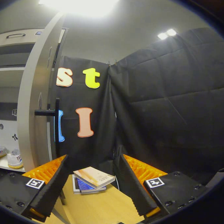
[INFO] camera depth of the surface at 180,102: 53.0 cm
[INFO] greater camera distance (the surface at 97,81, the surface at 173,58): the surface at 97,81
[INFO] the surface at 71,78 distance to camera: 94.1 cm
[INFO] the surface at 164,72 camera range: 61.3 cm
[INFO] the surface at 107,135 depth estimate: 105.4 cm
